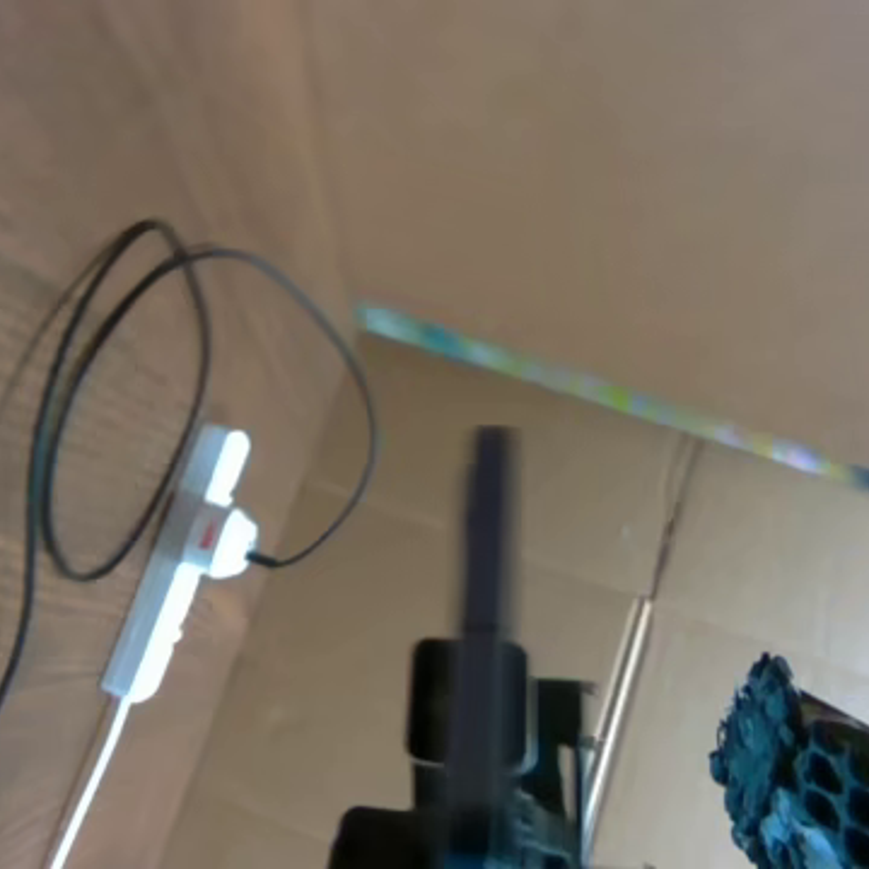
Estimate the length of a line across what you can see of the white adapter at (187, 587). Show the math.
Real size ~ 20.5 cm
Edge pixels: (146, 699), (245, 434)
Size in the image = sqrt((245 - 146)**2 + (699 - 434)**2) = 283 px
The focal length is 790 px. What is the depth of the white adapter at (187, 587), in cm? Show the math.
Distance = focal length * real size / size in the image = 790 * 20.5 / 283 = 57.2 cm
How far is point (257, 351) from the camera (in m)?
0.64
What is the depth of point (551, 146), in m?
0.56
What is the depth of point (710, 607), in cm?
91.0
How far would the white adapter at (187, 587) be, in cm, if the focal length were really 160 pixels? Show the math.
Distance = focal length * real size / size in the image = 160 * 20.5 / 283 = 11.6 cm
